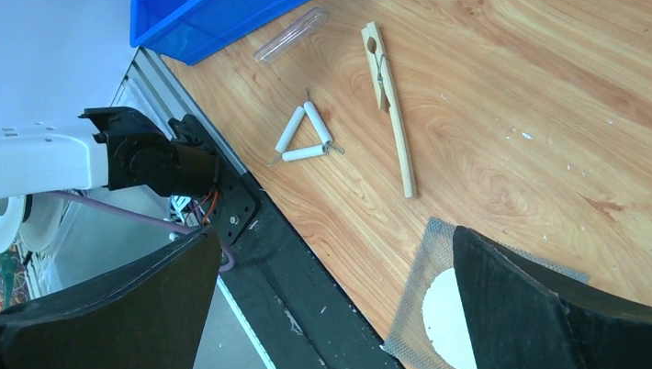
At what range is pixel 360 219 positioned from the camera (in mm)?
380

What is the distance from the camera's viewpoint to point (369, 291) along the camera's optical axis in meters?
0.366

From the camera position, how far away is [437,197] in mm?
337

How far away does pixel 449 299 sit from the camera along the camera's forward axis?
1.048ft

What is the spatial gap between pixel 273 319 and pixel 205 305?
308 mm

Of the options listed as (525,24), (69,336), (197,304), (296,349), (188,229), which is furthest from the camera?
(188,229)

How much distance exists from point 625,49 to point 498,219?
5.82 inches

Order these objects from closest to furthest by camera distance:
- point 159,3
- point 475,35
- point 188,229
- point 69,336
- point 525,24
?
point 69,336 → point 525,24 → point 475,35 → point 188,229 → point 159,3

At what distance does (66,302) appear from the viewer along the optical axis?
79 mm

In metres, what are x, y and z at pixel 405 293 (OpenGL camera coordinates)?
(0.070, -0.096, -0.344)

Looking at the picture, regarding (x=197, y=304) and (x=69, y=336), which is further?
(x=197, y=304)

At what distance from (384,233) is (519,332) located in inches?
10.69

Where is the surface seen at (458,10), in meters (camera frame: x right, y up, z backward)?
(0.117, 0.153, -0.344)

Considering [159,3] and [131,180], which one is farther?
[159,3]

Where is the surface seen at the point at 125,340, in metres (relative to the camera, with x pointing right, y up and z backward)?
(-0.044, -0.034, -0.086)

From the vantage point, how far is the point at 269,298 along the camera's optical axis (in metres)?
0.430

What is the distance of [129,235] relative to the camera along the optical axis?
2.021 feet

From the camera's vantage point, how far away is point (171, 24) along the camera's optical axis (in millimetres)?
473

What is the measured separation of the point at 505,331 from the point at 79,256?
0.787m

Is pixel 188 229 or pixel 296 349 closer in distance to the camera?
pixel 296 349

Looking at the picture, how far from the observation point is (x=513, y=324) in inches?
3.73

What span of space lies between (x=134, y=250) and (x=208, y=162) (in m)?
0.230

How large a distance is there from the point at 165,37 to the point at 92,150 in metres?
0.207
